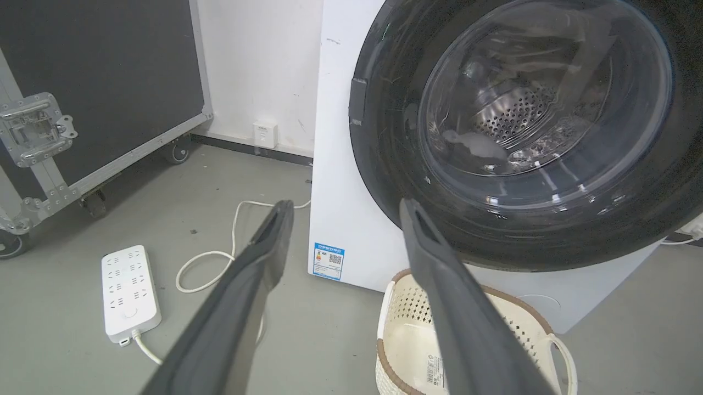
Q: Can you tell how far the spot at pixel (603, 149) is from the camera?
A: 38.6 centimetres.
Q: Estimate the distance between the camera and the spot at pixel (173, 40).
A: 84.8 centimetres.
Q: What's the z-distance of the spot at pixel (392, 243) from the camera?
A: 55.1 centimetres.
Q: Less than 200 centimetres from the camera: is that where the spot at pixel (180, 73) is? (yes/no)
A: Yes.
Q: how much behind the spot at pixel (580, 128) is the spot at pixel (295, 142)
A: 73.9 centimetres.
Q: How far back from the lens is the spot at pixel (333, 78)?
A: 39.4 centimetres.
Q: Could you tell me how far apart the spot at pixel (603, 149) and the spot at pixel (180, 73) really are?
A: 115.3 centimetres.
